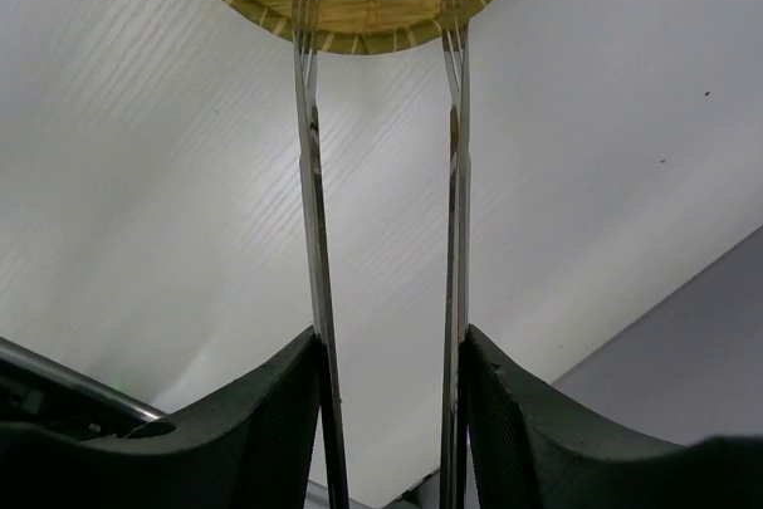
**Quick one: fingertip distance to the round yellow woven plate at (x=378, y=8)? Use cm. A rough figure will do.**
It measures 16 centimeters.

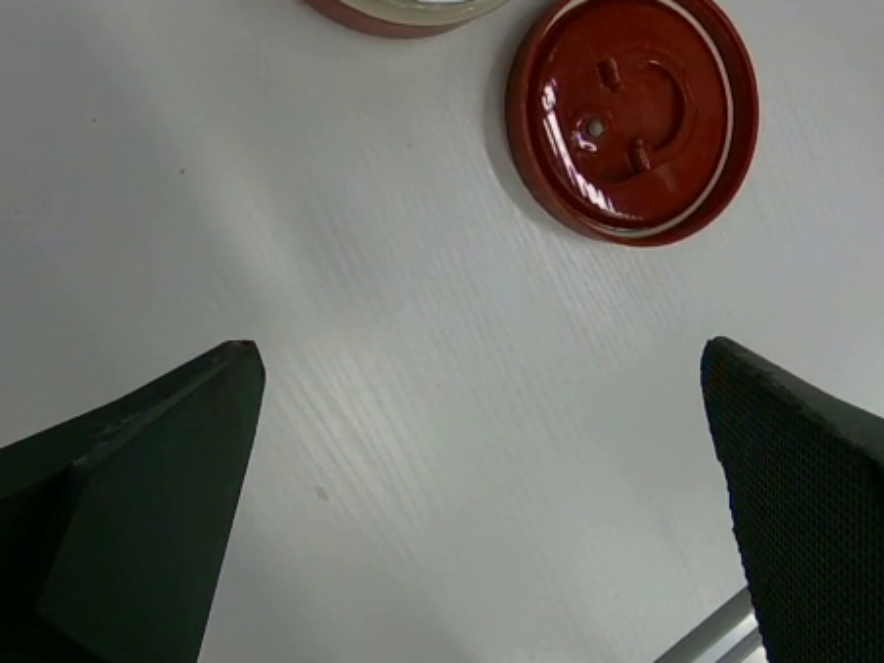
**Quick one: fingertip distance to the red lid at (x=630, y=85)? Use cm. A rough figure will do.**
It measures 22 centimeters.

